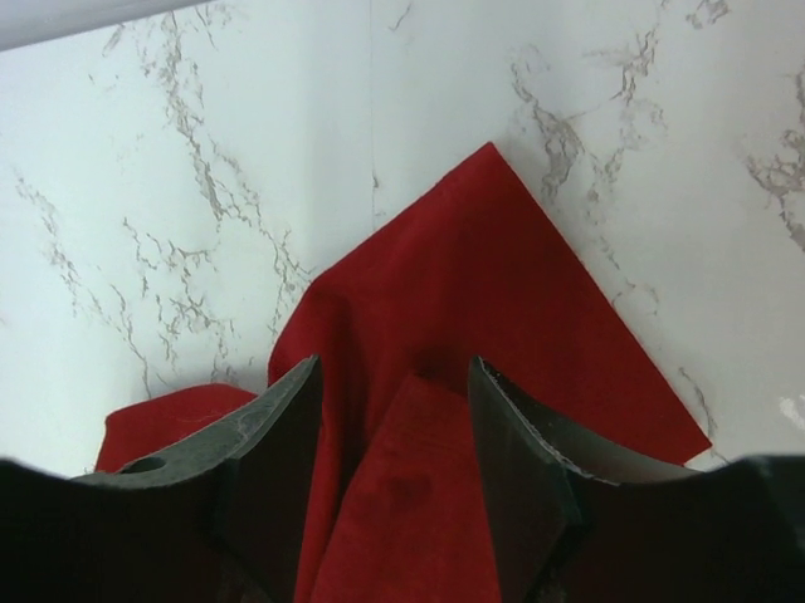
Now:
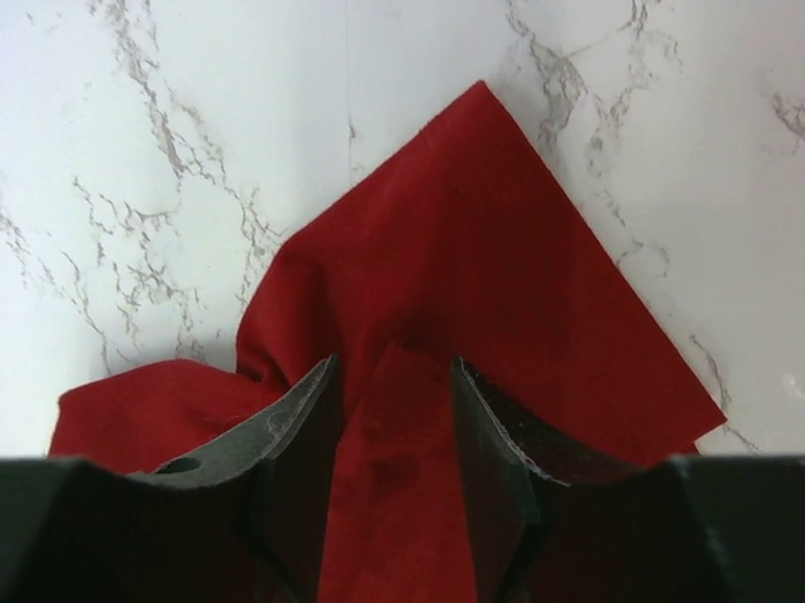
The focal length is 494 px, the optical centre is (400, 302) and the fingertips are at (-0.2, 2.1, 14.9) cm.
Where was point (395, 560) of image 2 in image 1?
[412, 571]
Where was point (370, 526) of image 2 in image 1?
[388, 540]
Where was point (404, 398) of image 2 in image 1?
[420, 422]
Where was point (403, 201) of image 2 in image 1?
[420, 245]
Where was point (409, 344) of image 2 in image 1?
[425, 373]
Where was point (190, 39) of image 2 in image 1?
[232, 98]
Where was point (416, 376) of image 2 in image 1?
[432, 402]
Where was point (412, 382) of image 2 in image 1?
[428, 407]
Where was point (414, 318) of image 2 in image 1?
[430, 350]
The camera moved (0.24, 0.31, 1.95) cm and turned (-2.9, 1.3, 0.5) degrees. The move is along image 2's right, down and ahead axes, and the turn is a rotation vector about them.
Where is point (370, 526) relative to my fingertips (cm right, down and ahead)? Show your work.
Same point in image 1: (388, 540)
Lens distortion: small
With the camera's turn undone = (388, 540) rotated by (2.9, -1.3, -0.5) degrees = (379, 510)
Parallax in y = 510 - 526 = -16 px
Pixels from centre = 510 - 302 = 208 px
Depth = (focal length * move down - pixels from centre * move ahead) / parallax = (494 * 0.31 - 208 * 1.95) / (-16) = (153.14 - 405.6) / (-16) = -252.46 / (-16) = 15.8 cm
Right of the camera = (x - centre x) * depth / focal length = (370 - 400) * 15.8 / 494 = -1.0 cm
Down from the camera = (y - centre y) * depth / focal length = (526 - 302) * 15.8 / 494 = 7.2 cm
From the fingertips = (right, down, depth) - fingertips = (-1.0, 7.2, 15.8) - (-0.2, 2.1, 14.9) = (-0.8, 5.1, 0.9) cm
Between the fingers? no
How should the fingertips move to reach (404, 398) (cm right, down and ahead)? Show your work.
Same point in image 1: (420, 422)
Lens distortion: small
With the camera's turn undone = (420, 422) rotated by (2.9, -1.3, -0.5) degrees = (410, 396)
Parallax in x = 410 - 404 = 6 px, too small to triangulate
Estimated depth: about 16.5 cm
Right of the camera = (x - centre x) * depth / focal length = (404 - 400) * 16.5 / 494 = 0.1 cm
Down from the camera = (y - centre y) * depth / focal length = (398 - 302) * 16.5 / 494 = 3.2 cm
From the fingertips = (right, down, depth) - fingertips = (0.1, 3.2, 16.5) - (-0.2, 2.1, 14.9) = (0.3, 1.1, 1.6) cm
Between the fingers? no
